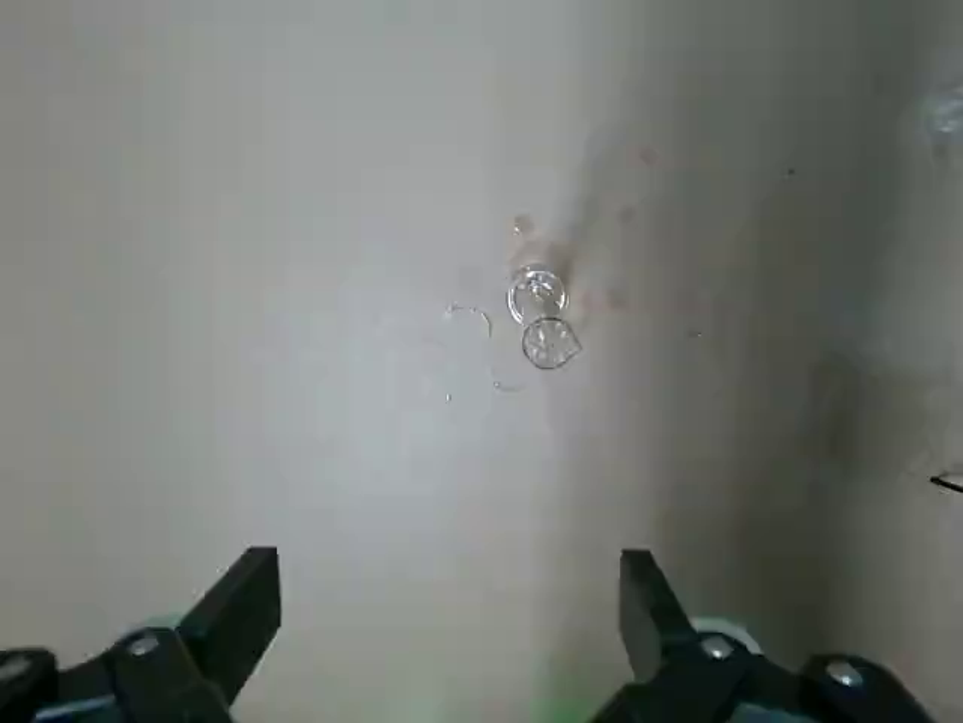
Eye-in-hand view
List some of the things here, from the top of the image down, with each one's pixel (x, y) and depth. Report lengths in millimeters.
- clear plastic object: [534, 292], 561 mm
- clear plastic object: [549, 344], 573 mm

